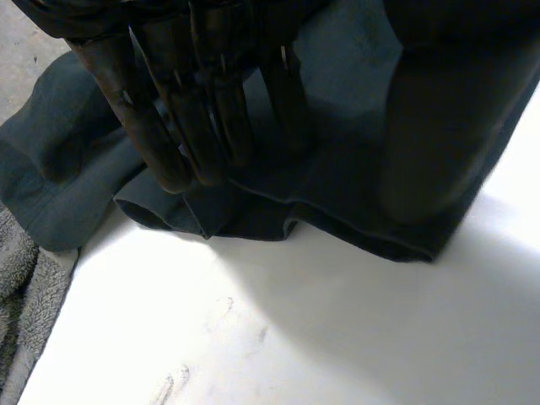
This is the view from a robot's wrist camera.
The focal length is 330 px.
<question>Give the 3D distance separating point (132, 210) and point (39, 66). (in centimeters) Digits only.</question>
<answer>47.1</answer>
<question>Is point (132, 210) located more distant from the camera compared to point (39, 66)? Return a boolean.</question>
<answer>false</answer>
